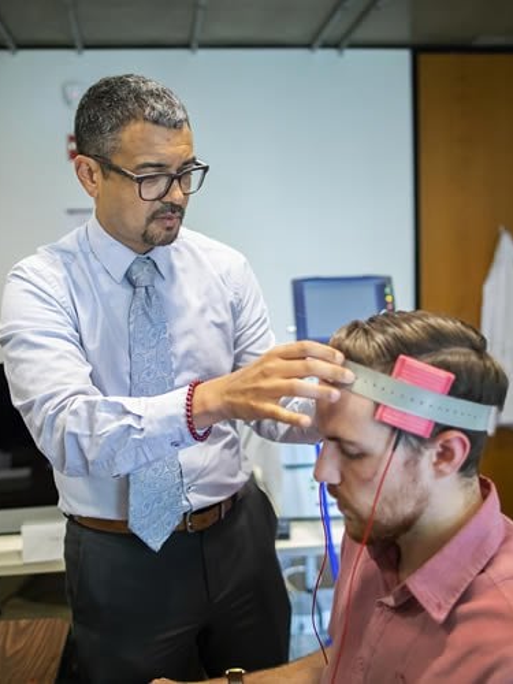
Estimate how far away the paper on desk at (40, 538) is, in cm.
197.3
